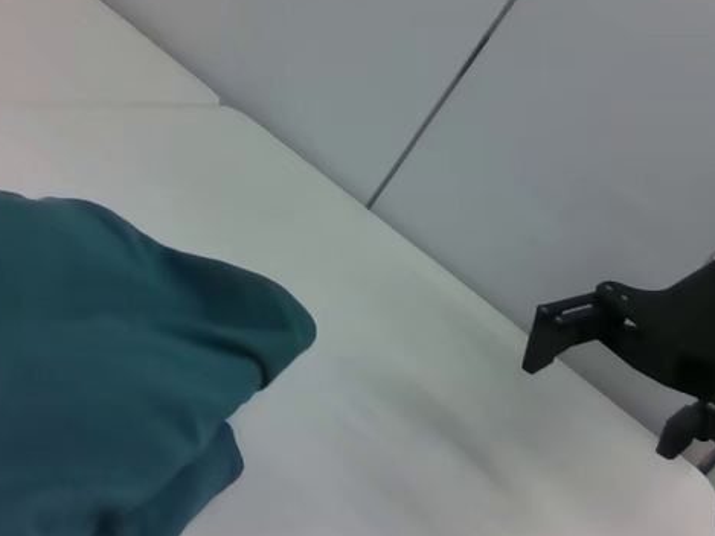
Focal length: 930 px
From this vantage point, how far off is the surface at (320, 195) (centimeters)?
87.0 centimeters.
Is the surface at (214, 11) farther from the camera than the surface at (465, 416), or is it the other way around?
The surface at (214, 11).
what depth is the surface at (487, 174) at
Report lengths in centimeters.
89.1 centimeters.
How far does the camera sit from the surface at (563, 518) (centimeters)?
60.8 centimeters.
